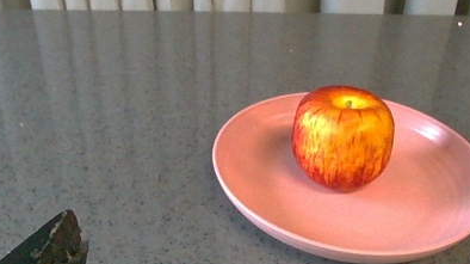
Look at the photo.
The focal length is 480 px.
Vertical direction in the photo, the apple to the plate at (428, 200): down.
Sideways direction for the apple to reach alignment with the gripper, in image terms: left.
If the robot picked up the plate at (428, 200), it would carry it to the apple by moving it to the left in the frame.
